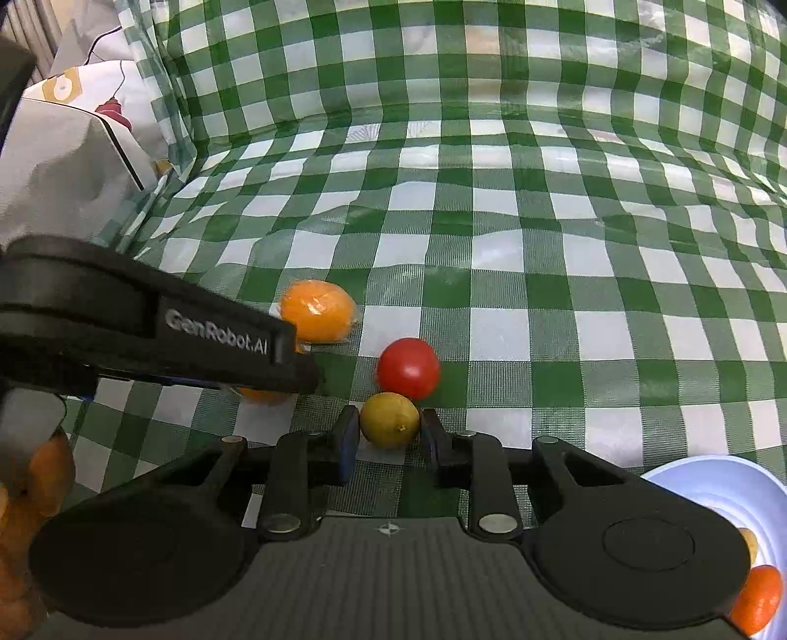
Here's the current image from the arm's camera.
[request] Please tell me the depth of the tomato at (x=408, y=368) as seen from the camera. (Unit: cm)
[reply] 17.3
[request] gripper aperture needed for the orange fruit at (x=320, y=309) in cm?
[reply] 4.1
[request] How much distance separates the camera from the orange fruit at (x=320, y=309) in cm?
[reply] 19.0
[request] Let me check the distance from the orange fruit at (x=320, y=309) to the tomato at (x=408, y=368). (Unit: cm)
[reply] 5.5
